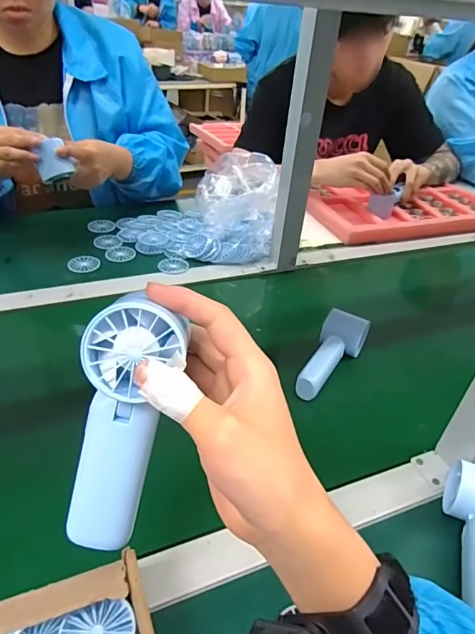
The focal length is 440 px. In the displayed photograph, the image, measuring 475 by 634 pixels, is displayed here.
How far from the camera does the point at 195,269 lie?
761 millimetres

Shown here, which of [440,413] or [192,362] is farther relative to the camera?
[440,413]

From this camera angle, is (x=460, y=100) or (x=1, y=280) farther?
(x=460, y=100)

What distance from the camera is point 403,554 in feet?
1.44

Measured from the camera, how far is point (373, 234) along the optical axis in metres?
0.86

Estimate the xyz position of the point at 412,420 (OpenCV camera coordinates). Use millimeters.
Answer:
(214, 127, 543)

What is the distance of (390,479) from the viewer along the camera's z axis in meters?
0.47

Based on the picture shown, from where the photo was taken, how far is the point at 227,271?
0.78 metres

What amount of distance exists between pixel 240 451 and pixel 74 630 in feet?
0.71

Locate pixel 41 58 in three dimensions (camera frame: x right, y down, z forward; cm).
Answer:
(-36.4, -48.0, 82.4)

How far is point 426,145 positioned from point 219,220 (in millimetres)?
709

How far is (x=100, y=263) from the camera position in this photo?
2.454 ft

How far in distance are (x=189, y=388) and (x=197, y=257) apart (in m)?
0.58

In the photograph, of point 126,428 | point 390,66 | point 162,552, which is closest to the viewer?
point 126,428

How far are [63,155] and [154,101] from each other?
316 mm

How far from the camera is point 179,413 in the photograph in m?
0.21

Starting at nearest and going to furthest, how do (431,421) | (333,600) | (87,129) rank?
(333,600), (431,421), (87,129)

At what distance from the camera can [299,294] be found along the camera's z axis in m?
0.82

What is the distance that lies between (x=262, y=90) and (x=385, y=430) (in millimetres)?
861

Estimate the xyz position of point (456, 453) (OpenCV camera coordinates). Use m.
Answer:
(0.222, 0.138, 0.450)

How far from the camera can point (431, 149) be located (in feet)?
3.86

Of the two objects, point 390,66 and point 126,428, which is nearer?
point 126,428

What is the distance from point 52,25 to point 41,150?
30.9 centimetres
